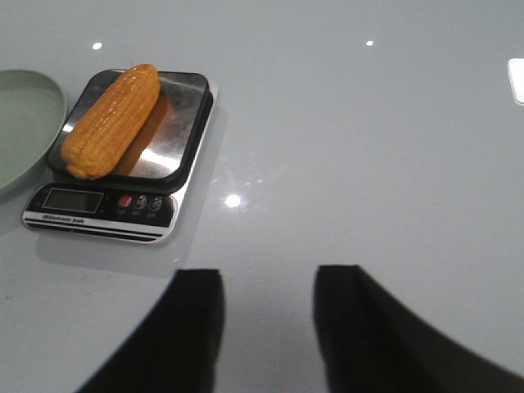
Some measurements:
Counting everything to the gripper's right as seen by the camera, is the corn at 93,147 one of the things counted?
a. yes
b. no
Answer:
b. no
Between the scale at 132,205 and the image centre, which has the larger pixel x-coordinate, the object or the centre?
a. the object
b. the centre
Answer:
b. the centre
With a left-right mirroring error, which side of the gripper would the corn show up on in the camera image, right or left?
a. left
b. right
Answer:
b. right
